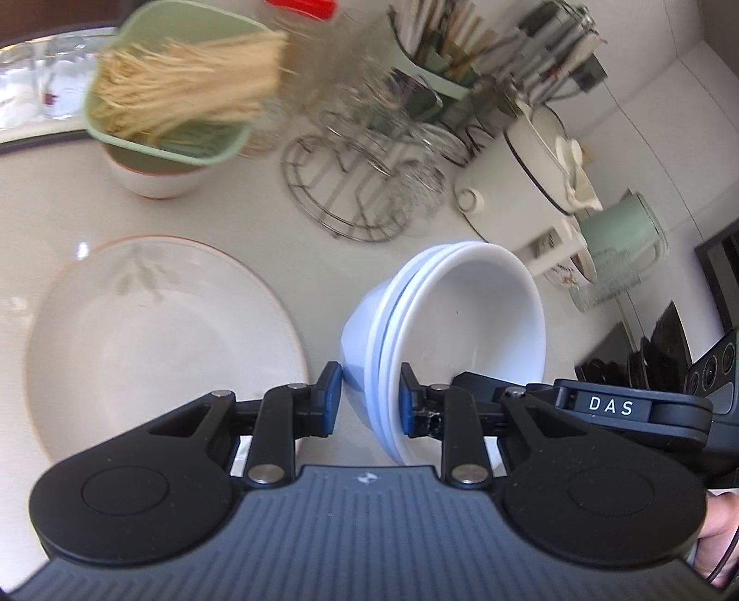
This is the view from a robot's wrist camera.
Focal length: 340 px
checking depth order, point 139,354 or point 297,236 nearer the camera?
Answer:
point 139,354
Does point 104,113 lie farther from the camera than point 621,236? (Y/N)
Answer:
N
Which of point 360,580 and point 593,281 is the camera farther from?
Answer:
point 593,281
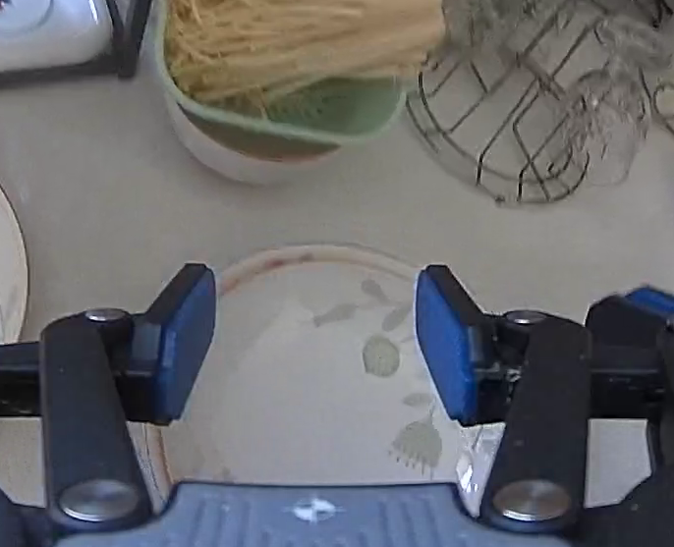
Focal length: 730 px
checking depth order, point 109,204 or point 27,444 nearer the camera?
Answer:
point 27,444
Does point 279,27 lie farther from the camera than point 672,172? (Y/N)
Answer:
N
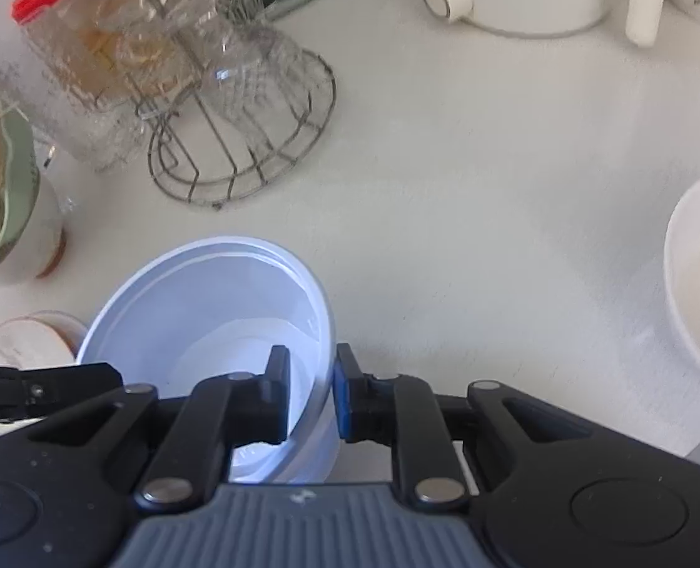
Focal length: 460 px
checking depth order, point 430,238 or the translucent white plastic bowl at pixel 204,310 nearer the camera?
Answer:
the translucent white plastic bowl at pixel 204,310
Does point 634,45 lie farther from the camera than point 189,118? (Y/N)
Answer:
N
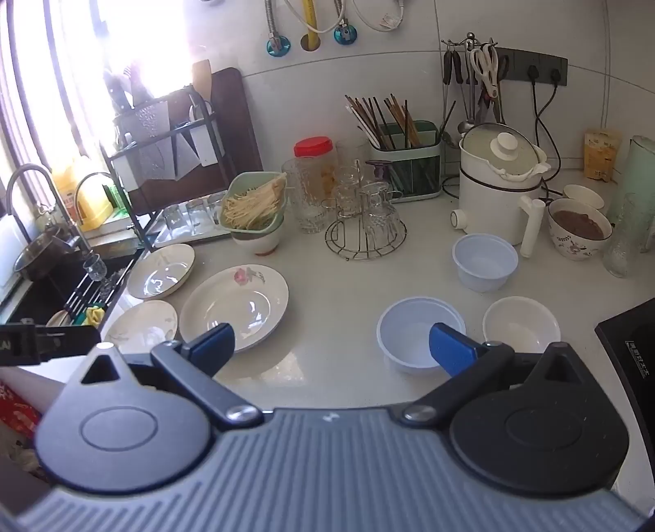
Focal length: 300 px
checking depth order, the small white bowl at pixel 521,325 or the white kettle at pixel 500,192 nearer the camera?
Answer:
the small white bowl
